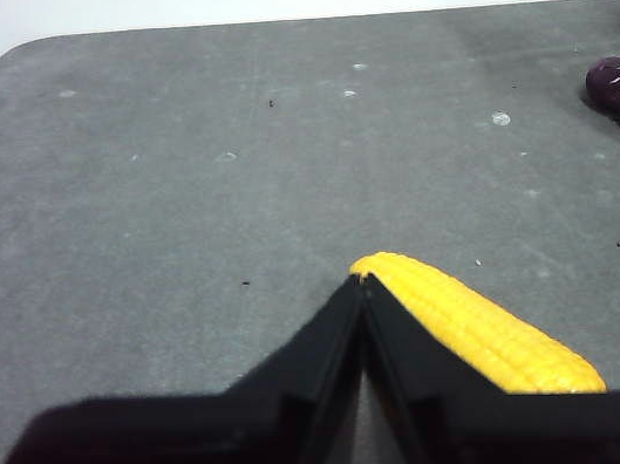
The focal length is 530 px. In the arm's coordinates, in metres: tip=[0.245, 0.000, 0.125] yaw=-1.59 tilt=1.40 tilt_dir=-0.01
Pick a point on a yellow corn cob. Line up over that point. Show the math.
Yellow corn cob: pixel (482, 329)
Going straight down, the gripper lands: below the picture
Offset right in the picture ≈ 0.045 m
Offset up in the picture ≈ 0.063 m
Picture right, in the arm's axes = (cos(yaw), sin(yaw)) = (cos(-1.59), sin(-1.59)) = (-0.019, -1.000)
Picture up, in the arm's axes = (-sin(yaw), cos(yaw)) = (1.000, -0.019)
Move = offset right × picture right + offset up × picture up = 0.045 × (-0.019, -1.000) + 0.063 × (1.000, -0.019) = (0.062, -0.046) m
Goal = tip + move = (0.245, 0.000) + (0.062, -0.046) = (0.307, -0.046) m
Length of the move = √(0.062² + (-0.046)²) = 0.077 m
Already lined up (within 0.02 m)? 0.077 ≥ 0.02, so no
